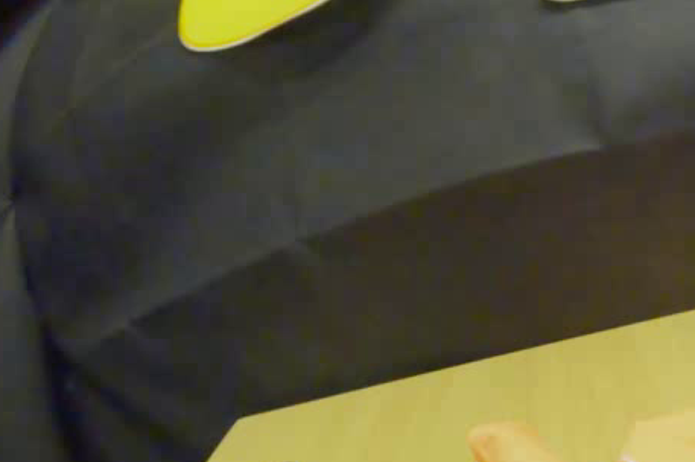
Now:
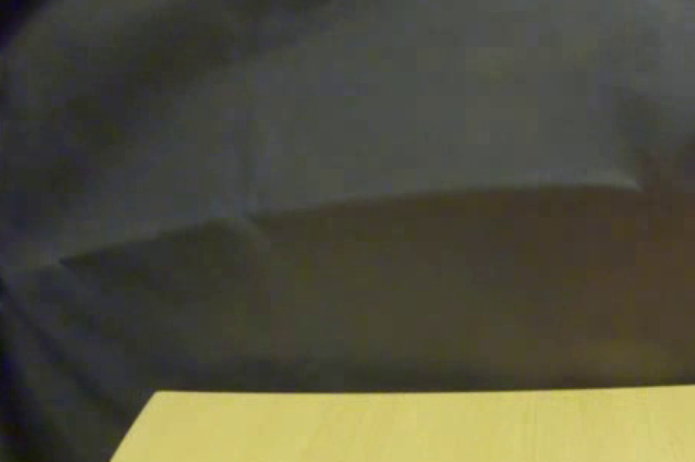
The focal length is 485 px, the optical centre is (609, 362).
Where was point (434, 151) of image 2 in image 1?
[439, 159]
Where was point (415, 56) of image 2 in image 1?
[406, 94]
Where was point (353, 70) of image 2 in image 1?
[361, 113]
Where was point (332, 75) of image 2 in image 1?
[345, 119]
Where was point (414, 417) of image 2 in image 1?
[470, 380]
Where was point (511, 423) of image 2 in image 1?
[554, 366]
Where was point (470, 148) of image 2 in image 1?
[467, 151]
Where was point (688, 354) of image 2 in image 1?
[694, 286]
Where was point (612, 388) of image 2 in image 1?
[636, 327]
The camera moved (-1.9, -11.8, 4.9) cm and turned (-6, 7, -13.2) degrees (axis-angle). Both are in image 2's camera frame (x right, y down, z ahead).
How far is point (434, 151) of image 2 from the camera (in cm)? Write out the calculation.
Same point in image 1: (439, 159)
Lens distortion: too large to triangulate
Depth by eye ≈ 31.1 cm
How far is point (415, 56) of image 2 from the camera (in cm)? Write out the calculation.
Same point in image 1: (406, 94)
Lens distortion: too large to triangulate
Depth by eye ≈ 26.8 cm
